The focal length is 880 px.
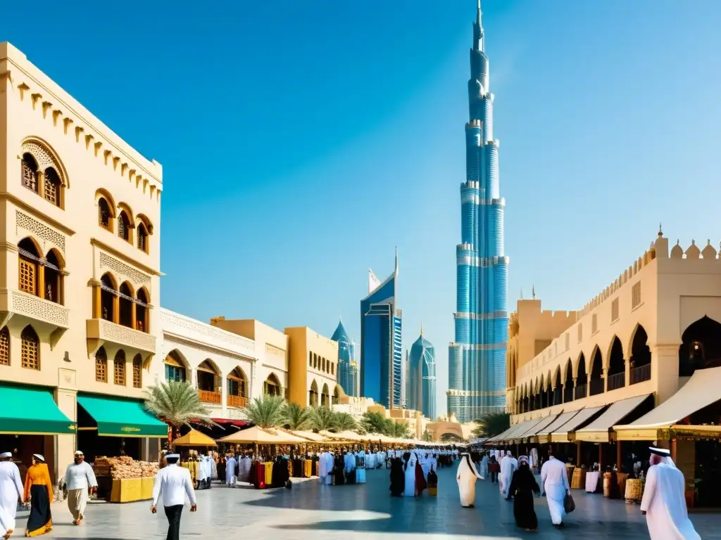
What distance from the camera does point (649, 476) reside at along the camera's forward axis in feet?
35.2

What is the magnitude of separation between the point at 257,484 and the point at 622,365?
13755mm

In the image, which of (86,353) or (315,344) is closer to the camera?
(86,353)

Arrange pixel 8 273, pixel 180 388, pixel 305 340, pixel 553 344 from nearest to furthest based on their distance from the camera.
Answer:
pixel 8 273, pixel 180 388, pixel 553 344, pixel 305 340

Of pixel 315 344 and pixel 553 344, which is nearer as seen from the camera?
pixel 553 344

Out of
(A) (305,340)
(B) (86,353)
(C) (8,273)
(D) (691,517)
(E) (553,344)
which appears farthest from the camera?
(A) (305,340)

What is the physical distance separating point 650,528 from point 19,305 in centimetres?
1757

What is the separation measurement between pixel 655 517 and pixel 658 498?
0.25 metres

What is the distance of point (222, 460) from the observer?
114 ft

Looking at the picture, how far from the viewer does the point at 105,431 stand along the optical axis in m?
27.9

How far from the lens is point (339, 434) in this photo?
45875mm

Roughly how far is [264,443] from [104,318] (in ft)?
23.4

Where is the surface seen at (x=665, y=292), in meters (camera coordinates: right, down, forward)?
(8.41, 0.61, 24.30)

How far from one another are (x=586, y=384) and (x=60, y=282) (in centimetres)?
2164

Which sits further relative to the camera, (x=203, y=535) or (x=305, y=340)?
(x=305, y=340)

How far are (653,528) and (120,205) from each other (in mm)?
24917

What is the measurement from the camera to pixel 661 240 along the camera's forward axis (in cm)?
2491

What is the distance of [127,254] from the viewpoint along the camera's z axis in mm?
31844

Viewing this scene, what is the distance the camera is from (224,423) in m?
44.6

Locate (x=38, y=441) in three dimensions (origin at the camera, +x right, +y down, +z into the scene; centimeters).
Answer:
(-947, 506, 2588)

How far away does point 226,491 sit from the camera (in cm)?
2766

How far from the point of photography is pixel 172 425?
34375 mm

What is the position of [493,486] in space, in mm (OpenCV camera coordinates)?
(4856, 7947, 32188)
